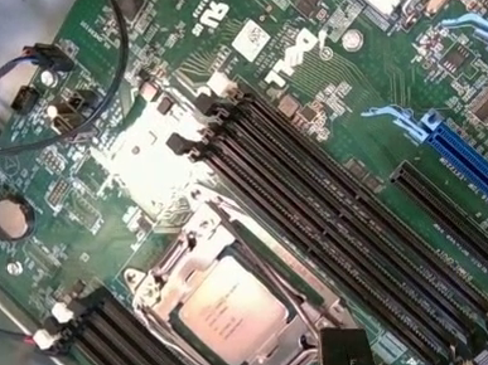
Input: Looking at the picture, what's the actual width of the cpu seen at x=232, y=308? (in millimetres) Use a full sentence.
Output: In reality, the cpu seen at x=232, y=308 is 40 mm wide.
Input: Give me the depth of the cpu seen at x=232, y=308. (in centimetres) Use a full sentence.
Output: The cpu seen at x=232, y=308 is at a depth of 22.1 cm.
